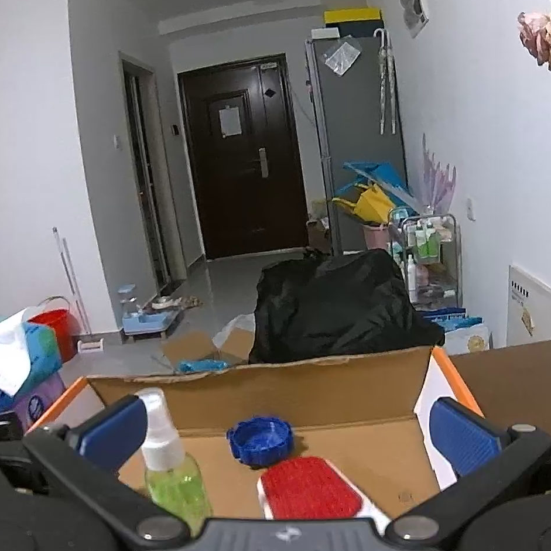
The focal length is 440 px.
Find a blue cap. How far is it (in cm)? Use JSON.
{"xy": [260, 441], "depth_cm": 35.5}
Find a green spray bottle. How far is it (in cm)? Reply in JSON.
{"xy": [173, 475], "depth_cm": 21.4}
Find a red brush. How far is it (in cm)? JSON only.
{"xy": [303, 486], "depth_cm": 24.8}
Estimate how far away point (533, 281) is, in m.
1.121
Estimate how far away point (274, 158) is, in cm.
444.2
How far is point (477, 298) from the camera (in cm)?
166.5
